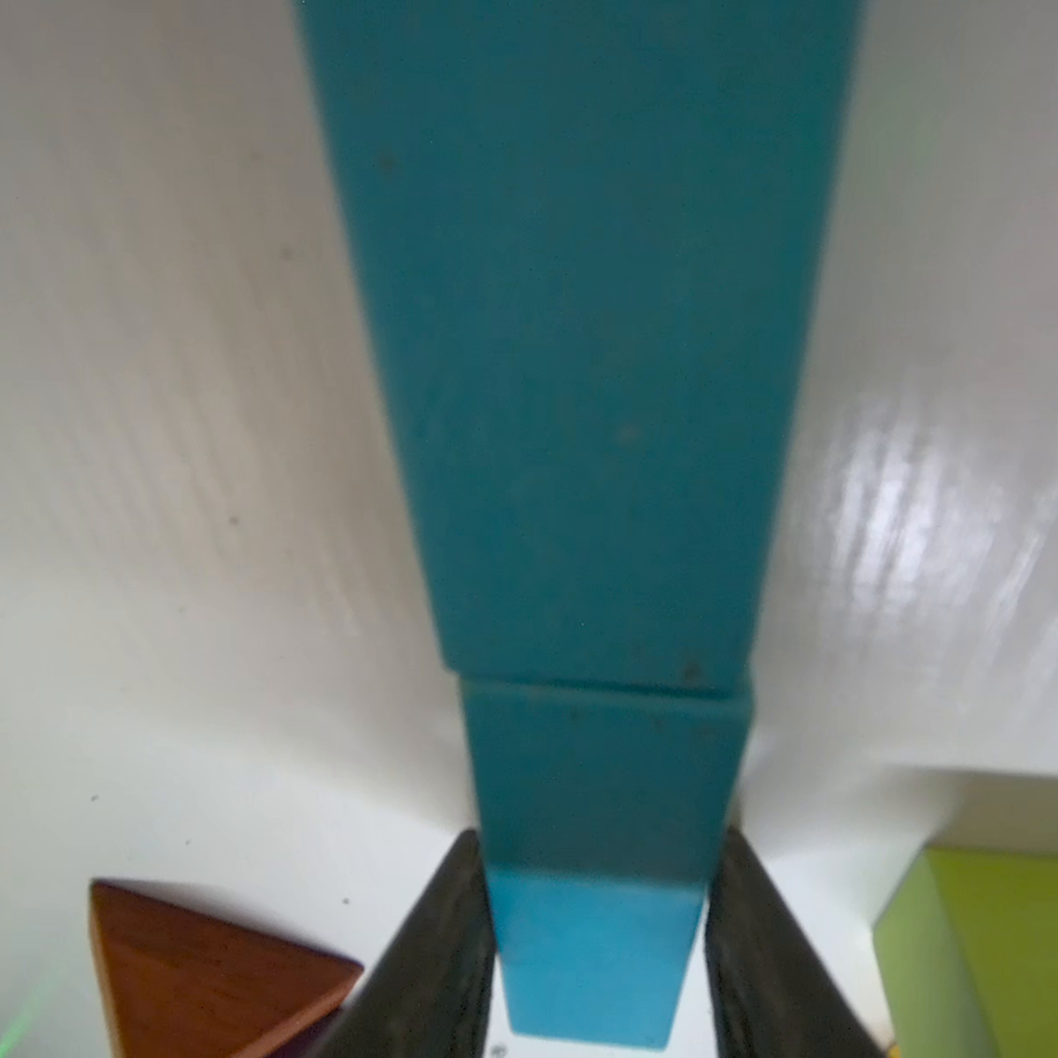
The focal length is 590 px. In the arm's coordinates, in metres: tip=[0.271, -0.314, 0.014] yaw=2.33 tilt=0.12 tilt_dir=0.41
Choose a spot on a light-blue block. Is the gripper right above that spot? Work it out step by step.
Light-blue block: at (596, 953)
Spot straight below the gripper: (602, 861)
Offset right in the image ≈ -0.001 m
Offset up in the image ≈ -0.005 m
Image right, in the arm's axes = (cos(yaw), sin(yaw)) = (cos(2.33), sin(2.33)) = (-0.688, 0.725)
Image up, in the arm's axes = (-sin(yaw), cos(yaw)) = (-0.725, -0.688)
Move = offset right * image right + offset up * image up = -0.001 * (-0.688, 0.725) + (-0.005) * (-0.725, -0.688) = (0.004, 0.003) m
Goal = tip + move = (0.271, -0.314) + (0.004, 0.003) = (0.275, -0.311) m
Distance to move = sqrt(0.004^2 + 0.003^2) = 0.005 m
Lined up (within 0.02 m)? 0.005 < 0.02, so yes
